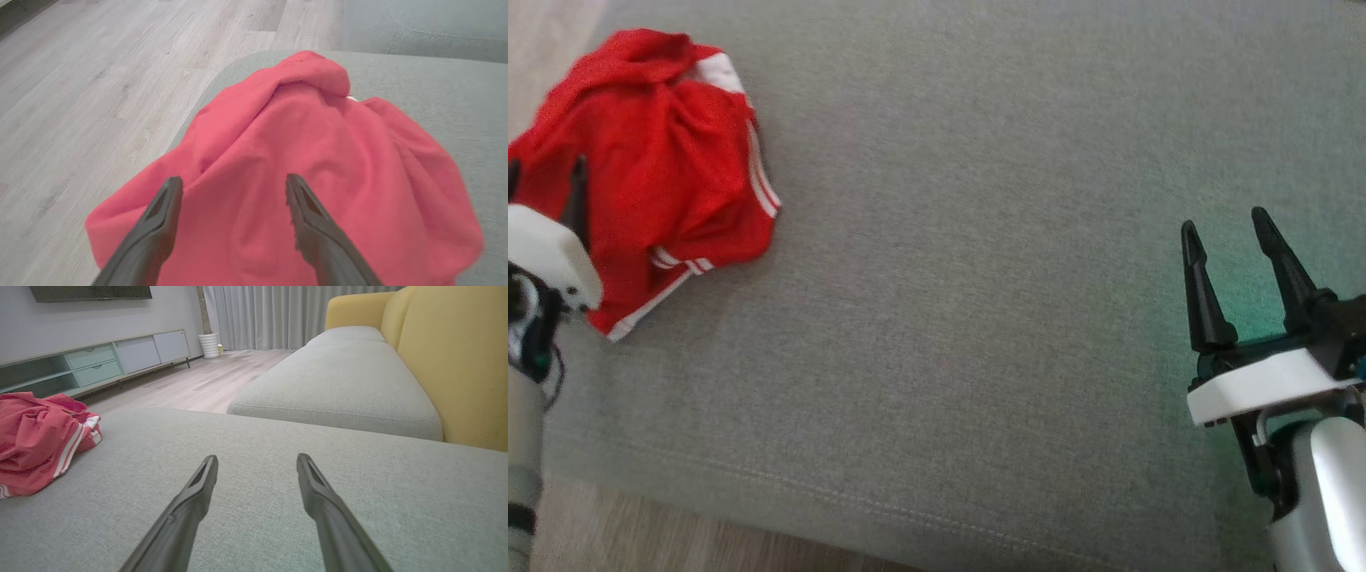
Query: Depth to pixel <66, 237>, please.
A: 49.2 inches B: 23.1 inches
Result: B
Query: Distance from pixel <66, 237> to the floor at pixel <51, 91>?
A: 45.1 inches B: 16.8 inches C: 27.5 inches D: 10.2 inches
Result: C
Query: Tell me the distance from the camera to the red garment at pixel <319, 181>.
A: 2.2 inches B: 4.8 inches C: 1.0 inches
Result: B
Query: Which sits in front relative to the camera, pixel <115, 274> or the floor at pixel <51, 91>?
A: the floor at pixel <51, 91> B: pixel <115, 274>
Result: B
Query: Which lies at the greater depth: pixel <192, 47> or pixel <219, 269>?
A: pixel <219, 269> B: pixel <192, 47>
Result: B
